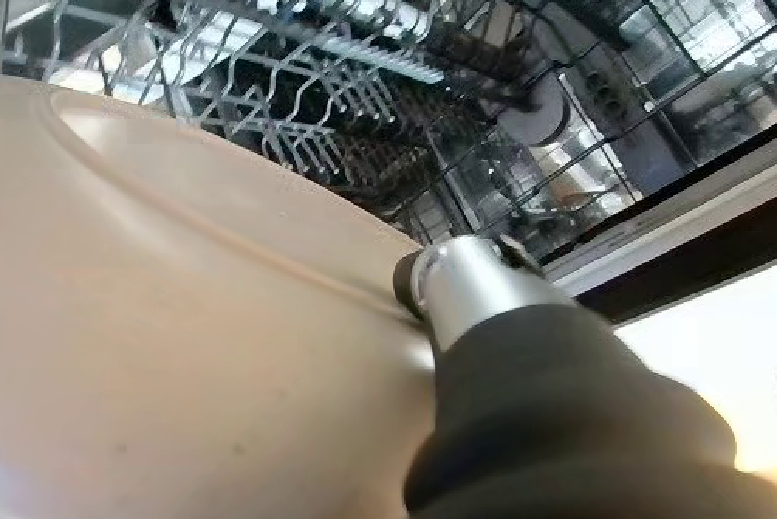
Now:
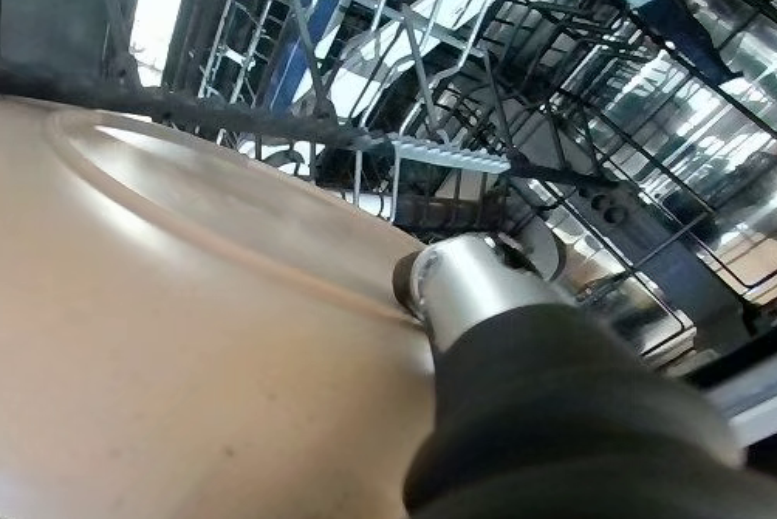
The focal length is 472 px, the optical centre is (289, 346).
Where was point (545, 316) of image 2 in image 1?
on the gripper
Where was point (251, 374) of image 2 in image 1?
moved
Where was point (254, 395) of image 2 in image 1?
moved
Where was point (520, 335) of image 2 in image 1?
on the gripper
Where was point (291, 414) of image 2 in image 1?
moved
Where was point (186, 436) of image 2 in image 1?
moved
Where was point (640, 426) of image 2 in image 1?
on the gripper
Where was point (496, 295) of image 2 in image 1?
on the gripper
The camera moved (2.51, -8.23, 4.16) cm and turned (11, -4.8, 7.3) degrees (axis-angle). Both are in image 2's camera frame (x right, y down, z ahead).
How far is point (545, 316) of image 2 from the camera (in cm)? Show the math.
Same point in image 1: it moves with the camera, so can't triangulate
Depth by eye: about 6.4 cm
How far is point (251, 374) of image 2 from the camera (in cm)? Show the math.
Same point in image 1: it moved, so can't triangulate
Depth by eye: about 8.3 cm
